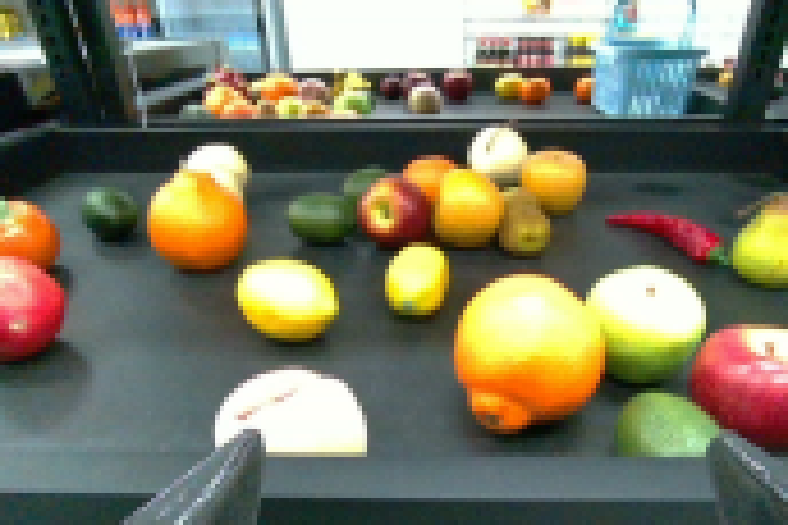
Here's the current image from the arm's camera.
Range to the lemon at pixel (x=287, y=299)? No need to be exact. about 424 millimetres
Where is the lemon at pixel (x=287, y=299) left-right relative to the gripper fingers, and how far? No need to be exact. left: 126 millimetres
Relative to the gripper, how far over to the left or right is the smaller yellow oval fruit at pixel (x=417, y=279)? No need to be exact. left: 25 millimetres
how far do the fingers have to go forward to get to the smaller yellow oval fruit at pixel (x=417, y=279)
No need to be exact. about 352 millimetres
